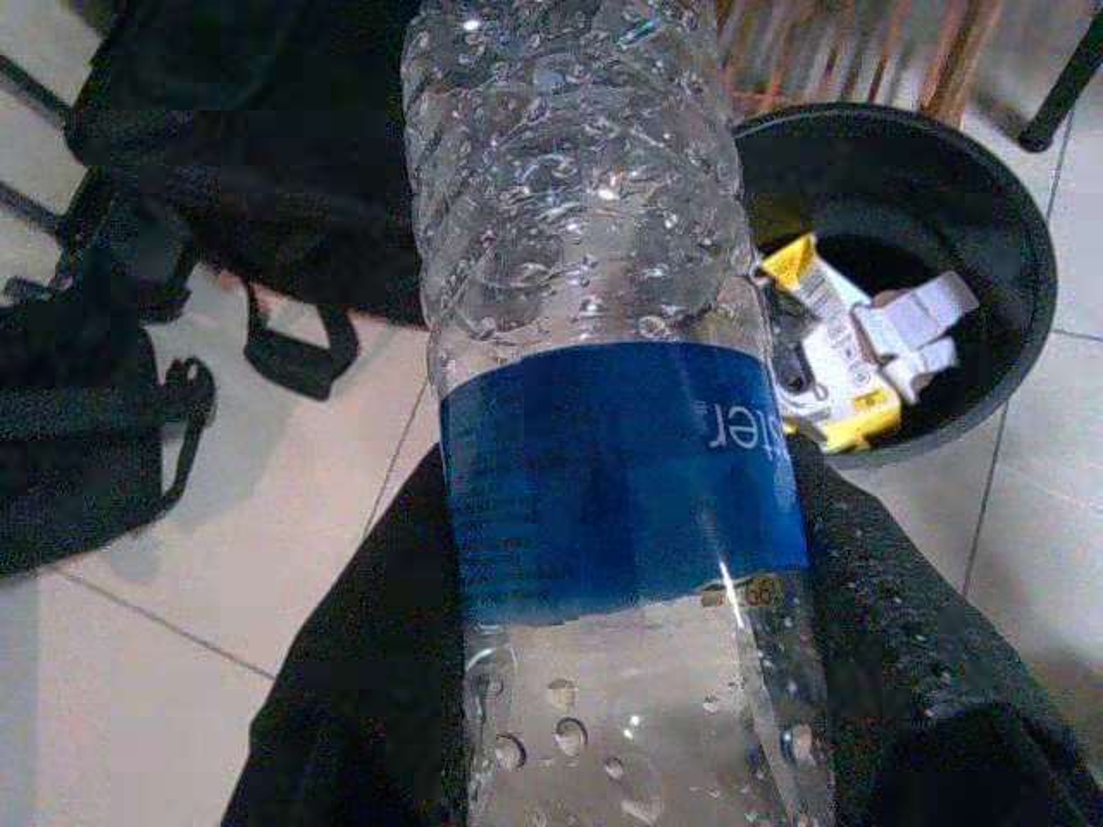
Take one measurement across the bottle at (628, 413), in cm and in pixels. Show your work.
Actual size ~ 3.8 cm
Opposite edges: (441, 430), (773, 400)
Apparent size = sqrt((773 - 441)**2 + (430 - 400)**2) = 333 px
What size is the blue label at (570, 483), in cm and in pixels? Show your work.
Actual size ~ 3.8 cm
Opposite edges: (450, 505), (785, 444)
Apparent size = sqrt((785 - 450)**2 + (505 - 444)**2) = 341 px
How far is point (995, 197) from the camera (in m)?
0.422
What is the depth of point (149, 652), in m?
0.764
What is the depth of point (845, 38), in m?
0.691
